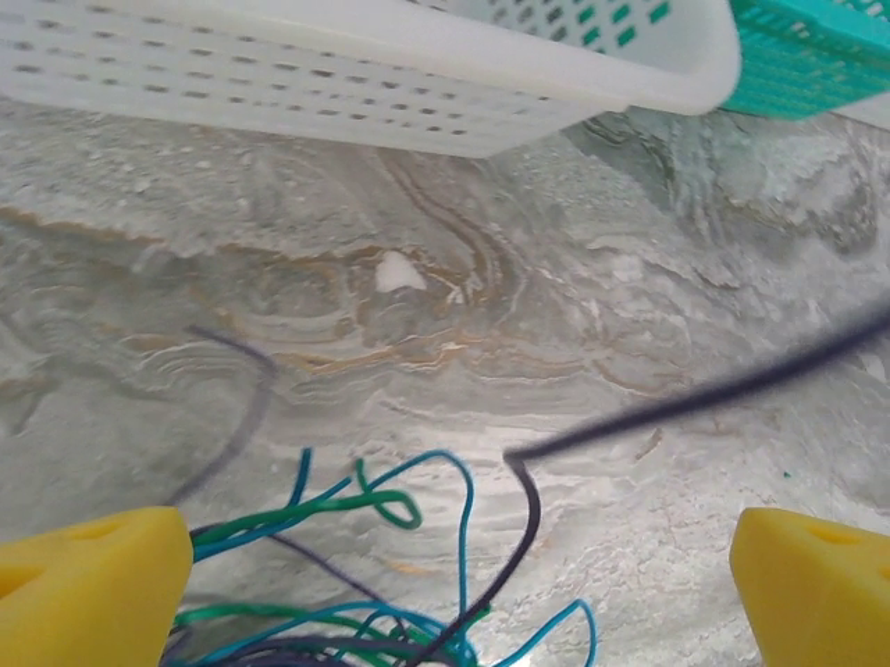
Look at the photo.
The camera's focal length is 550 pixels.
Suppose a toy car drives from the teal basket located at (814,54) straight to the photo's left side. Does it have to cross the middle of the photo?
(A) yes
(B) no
A

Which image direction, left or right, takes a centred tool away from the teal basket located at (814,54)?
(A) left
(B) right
A

